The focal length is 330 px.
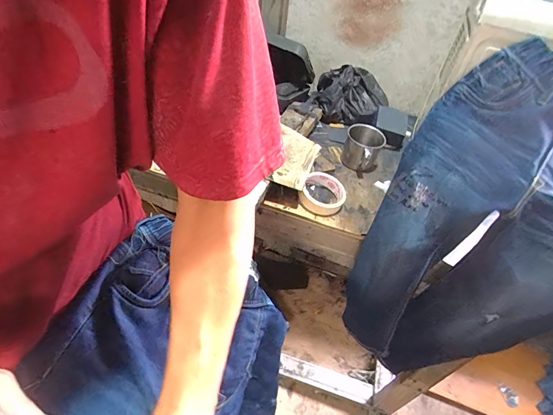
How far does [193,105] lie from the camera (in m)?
0.24

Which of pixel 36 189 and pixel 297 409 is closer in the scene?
pixel 36 189

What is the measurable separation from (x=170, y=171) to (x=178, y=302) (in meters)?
0.13

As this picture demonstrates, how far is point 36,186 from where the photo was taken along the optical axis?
0.25 meters

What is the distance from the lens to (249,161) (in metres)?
0.28

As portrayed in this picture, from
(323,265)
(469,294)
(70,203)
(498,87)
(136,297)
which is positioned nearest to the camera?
(70,203)

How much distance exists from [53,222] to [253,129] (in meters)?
0.19

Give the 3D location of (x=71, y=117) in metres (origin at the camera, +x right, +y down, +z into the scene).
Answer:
(-0.137, -0.060, 0.219)

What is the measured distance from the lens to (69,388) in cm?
34.4

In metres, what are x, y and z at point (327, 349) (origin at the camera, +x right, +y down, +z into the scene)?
(0.199, 0.557, 1.285)

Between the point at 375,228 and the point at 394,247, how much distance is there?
0.05 meters

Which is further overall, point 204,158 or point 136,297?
point 136,297

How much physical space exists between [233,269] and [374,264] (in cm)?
36.2

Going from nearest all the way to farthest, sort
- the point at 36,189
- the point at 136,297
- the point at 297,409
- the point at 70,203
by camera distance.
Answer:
the point at 36,189, the point at 70,203, the point at 136,297, the point at 297,409

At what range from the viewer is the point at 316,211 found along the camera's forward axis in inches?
24.47

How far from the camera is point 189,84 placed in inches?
8.84

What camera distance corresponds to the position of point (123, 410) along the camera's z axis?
0.34 metres

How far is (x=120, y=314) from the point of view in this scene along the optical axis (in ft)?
1.28

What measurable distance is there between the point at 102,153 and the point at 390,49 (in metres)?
0.94

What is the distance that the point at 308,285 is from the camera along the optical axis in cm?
148.1

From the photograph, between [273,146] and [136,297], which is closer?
[273,146]

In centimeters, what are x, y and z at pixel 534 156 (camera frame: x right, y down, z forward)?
(35.0, -6.9, 44.6)

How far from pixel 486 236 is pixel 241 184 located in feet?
1.37
